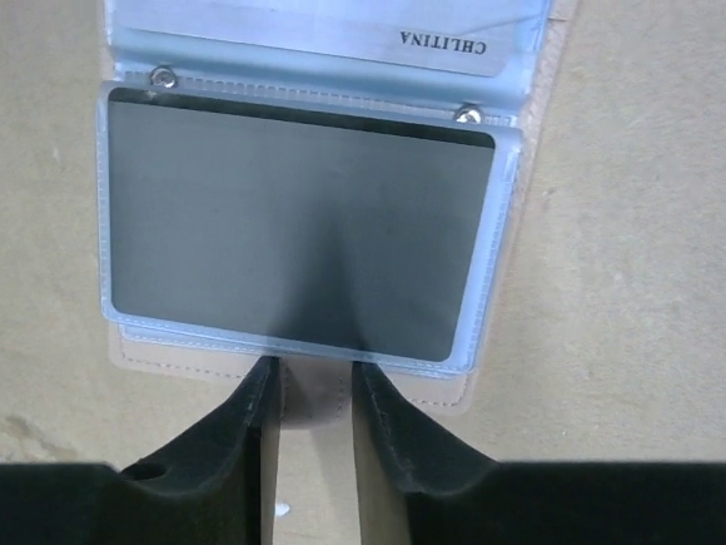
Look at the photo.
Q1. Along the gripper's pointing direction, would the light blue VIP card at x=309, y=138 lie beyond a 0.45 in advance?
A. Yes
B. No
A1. A

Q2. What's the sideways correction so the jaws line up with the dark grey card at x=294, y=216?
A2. left: 0.2 in

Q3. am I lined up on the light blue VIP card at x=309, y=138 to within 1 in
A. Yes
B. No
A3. B

